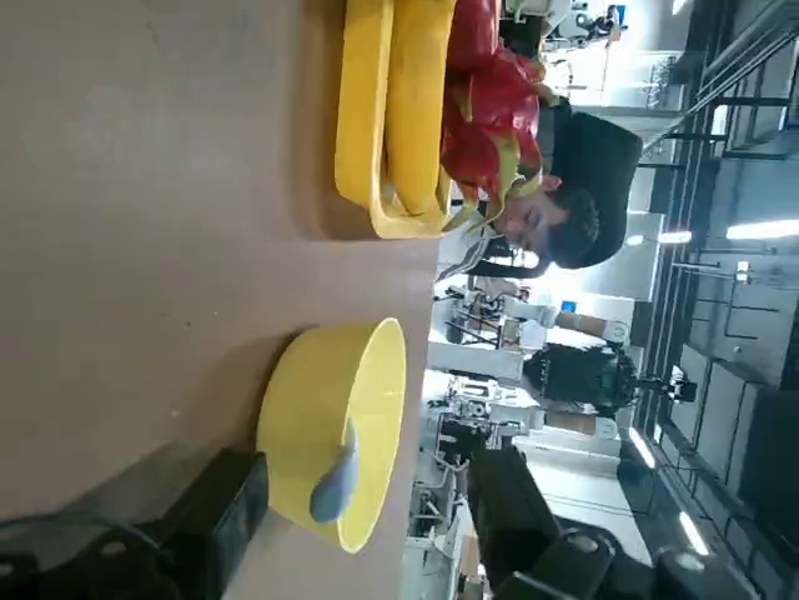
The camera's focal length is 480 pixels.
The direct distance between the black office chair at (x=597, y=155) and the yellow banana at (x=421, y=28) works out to 1014 millimetres.
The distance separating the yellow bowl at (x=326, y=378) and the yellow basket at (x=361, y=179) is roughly 110 millimetres.
